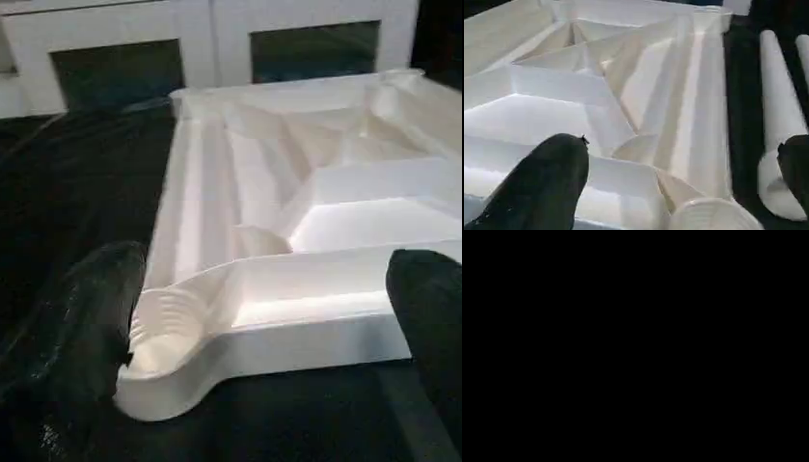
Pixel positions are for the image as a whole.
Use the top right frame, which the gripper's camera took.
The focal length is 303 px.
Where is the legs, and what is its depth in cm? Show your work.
Pixel: (781, 112)
Opposite edges: (764, 124), (806, 125)
Apparent span = sqrt((806 - 764)^2 + (125 - 124)^2) = 42 px
Real span ≈ 3.9 cm
Depth = focal length * real span / apparent span = 303 * 3.9 / 42 = 28.1 cm
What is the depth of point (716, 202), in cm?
20.0
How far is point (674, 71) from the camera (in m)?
0.404
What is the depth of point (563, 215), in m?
0.083
